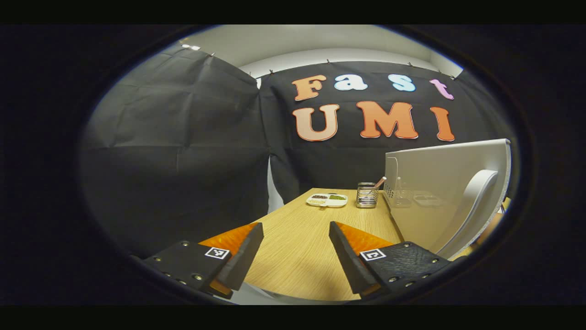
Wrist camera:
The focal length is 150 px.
**Which is further into the scene, the surface at (305, 277) or the surface at (223, 124)? Return JSON.**
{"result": "surface at (223, 124)"}

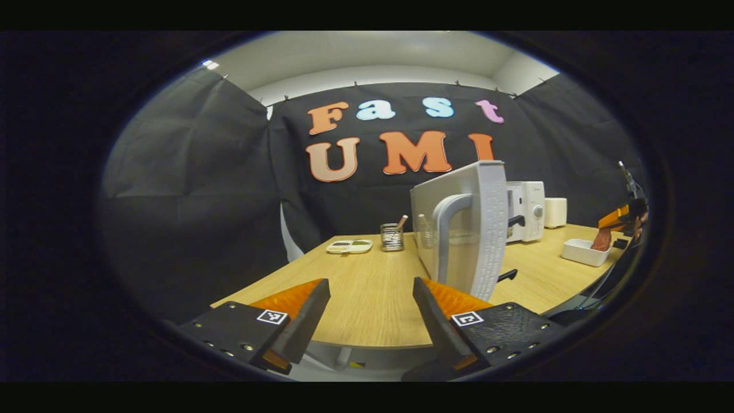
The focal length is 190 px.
**Which is further into the scene, the door seen at (481, 229) or the small divided dish seen at (350, 246)? Return JSON.**
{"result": "small divided dish"}

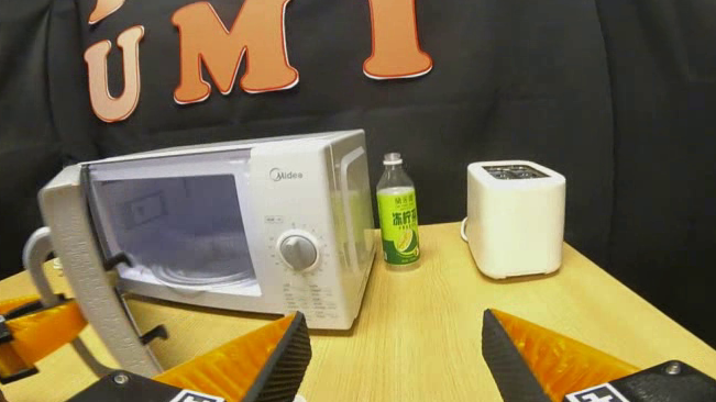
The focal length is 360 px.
**Which is further into the scene, the white microwave seen at (300, 220) or the green-labelled bottle seen at (397, 212)? Return JSON.**
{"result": "green-labelled bottle"}

